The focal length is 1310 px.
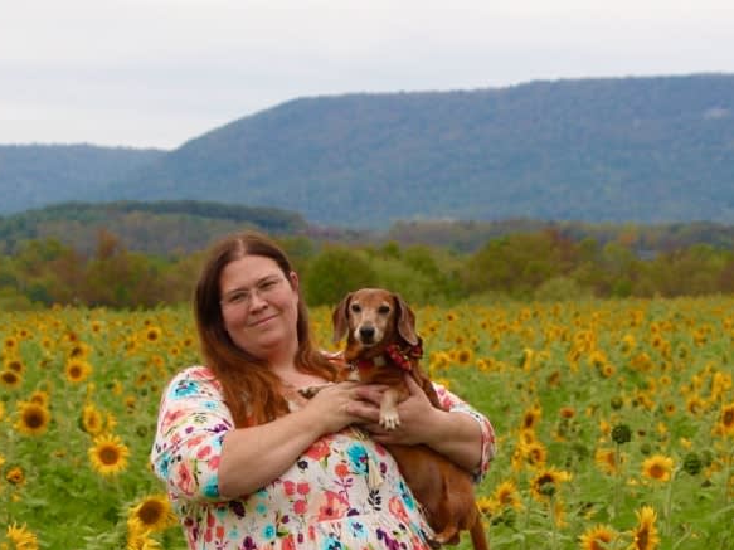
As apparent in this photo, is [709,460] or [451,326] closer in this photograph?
[709,460]

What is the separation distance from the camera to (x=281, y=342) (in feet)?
12.6

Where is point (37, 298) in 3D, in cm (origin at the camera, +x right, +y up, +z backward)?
(-1069, -77, -4222)

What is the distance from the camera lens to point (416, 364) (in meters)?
3.60

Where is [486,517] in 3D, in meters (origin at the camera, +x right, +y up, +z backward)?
(0.44, -0.89, -4.83)

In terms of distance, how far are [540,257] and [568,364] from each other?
36.6 metres

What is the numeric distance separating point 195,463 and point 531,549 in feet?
6.47

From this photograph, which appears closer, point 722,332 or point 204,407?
point 204,407

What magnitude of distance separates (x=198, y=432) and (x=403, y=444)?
57 cm

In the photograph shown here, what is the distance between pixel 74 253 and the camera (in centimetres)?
5035

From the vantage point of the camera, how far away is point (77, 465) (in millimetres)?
6852

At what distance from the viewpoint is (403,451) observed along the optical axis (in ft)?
11.9

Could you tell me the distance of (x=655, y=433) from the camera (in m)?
6.93

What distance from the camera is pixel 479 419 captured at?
3.86m

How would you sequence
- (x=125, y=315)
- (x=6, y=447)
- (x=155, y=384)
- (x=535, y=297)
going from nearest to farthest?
(x=6, y=447), (x=155, y=384), (x=125, y=315), (x=535, y=297)

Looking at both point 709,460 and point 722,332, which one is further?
point 722,332

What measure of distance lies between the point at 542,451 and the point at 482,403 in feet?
13.5

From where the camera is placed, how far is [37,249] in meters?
53.5

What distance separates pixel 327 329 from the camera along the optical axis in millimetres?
16847

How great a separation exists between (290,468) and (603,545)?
130cm

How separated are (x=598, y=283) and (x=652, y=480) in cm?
4460

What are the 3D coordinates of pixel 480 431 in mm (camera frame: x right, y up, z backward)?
(328, -452, -3809)

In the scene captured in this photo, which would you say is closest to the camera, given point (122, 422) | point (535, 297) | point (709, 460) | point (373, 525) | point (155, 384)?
point (373, 525)
